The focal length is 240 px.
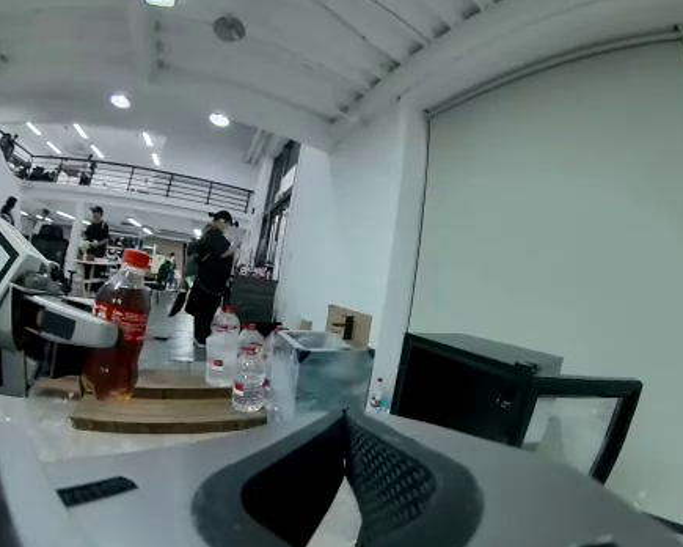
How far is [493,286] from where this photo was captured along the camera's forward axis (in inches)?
40.97

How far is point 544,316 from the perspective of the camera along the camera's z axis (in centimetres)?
81.3

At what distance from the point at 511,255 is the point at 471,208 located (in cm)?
36.6

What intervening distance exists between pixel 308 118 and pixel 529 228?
222.1 cm

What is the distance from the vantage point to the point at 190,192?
5.802 meters

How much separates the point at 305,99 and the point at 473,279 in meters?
2.126

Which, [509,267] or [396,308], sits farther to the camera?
[396,308]

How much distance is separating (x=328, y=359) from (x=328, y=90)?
2.182 metres

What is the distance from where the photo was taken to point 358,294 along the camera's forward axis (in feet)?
5.437

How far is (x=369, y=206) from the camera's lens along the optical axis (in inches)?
66.91

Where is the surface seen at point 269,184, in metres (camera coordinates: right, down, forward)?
(-1.996, -2.461, 6.266)

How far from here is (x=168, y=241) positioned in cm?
579.5

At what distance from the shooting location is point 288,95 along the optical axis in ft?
6.288

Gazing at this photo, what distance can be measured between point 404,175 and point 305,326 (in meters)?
1.651

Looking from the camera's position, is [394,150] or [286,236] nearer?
[394,150]

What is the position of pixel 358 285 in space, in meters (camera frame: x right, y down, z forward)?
(0.123, 0.084, 1.674)

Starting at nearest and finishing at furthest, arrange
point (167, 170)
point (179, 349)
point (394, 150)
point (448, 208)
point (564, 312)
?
point (564, 312)
point (448, 208)
point (394, 150)
point (179, 349)
point (167, 170)

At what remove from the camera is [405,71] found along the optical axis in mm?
1403

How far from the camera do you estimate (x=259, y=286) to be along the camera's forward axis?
236.8 centimetres

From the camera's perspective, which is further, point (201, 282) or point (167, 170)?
point (167, 170)

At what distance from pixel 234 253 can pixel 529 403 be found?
2.579 meters

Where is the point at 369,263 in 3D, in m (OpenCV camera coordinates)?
(0.192, -0.070, 1.605)

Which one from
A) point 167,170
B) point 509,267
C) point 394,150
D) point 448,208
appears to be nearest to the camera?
point 509,267
